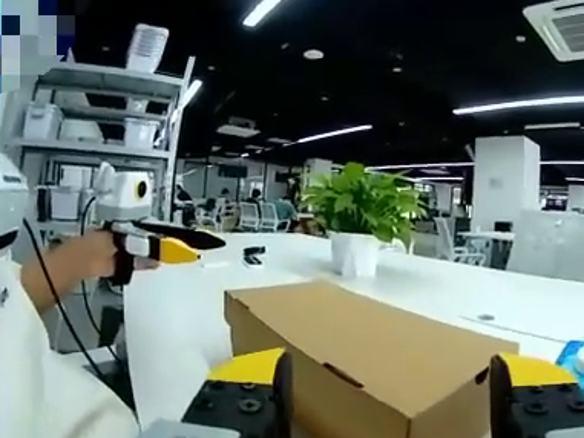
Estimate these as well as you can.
Looking at the spot at column 566, row 379 and the spot at column 472, row 109, what sits nearer the lens is the spot at column 566, row 379.
Looking at the spot at column 324, row 37 and the spot at column 383, row 101, what sits nearer the lens is the spot at column 324, row 37.
Looking at the spot at column 238, row 153 and the spot at column 221, row 389, what sits nearer the lens is the spot at column 221, row 389.
Along the camera's viewing axis, the spot at column 290, row 152 is 5.9m out.
In the real scene, the spot at column 566, row 379 and the spot at column 290, row 152 are separated by 6.0m, point to point.
The spot at column 383, row 101 lies at a distance from the spot at column 221, row 389 of about 4.6m.
